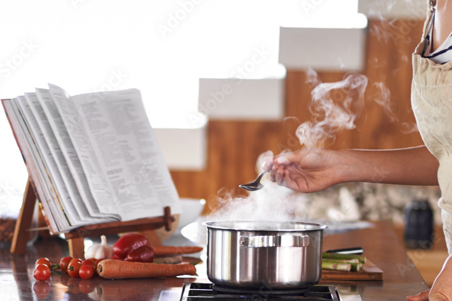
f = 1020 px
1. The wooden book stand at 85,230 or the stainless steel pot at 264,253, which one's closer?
stainless steel pot
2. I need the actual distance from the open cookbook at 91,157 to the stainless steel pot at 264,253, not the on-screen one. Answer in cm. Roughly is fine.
65
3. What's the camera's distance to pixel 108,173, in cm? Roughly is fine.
212
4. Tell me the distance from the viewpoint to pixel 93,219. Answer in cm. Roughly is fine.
203
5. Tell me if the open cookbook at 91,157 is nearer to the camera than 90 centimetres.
No.
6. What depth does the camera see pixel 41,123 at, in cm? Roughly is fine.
203
